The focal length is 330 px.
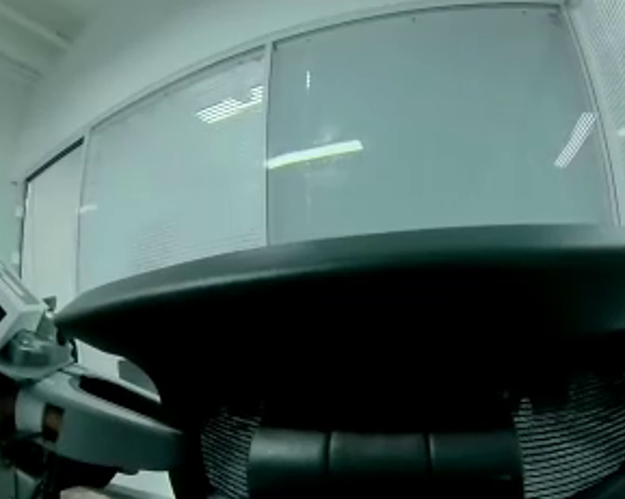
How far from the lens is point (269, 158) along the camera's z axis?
1.403 metres

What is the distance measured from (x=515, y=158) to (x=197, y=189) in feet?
4.281

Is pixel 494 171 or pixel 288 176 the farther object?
pixel 288 176

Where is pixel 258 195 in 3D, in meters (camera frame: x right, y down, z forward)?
(-0.219, -0.219, 1.381)

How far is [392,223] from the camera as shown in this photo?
3.747 feet

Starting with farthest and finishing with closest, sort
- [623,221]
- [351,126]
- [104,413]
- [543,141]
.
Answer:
[351,126]
[543,141]
[623,221]
[104,413]

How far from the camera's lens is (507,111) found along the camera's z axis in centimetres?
108.0

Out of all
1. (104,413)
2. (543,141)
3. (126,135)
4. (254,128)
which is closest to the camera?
(104,413)

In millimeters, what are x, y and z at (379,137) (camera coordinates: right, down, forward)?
(238, -432, 1239)

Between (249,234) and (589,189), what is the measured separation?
128.2 centimetres

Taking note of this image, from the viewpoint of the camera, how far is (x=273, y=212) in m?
1.336

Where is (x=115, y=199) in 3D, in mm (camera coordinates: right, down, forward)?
(-1067, -301, 1778)

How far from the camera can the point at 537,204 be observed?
0.965m

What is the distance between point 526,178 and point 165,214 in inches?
60.22

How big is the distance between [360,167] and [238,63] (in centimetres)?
89.3

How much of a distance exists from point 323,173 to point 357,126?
0.230 meters

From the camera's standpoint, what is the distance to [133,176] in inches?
68.99

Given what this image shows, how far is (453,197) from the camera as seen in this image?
42.56 inches

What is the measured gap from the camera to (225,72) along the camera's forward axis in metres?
1.631

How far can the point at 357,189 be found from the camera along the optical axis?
48.10 inches

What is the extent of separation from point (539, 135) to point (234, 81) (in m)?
1.349

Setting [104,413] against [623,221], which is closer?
[104,413]

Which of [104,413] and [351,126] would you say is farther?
[351,126]
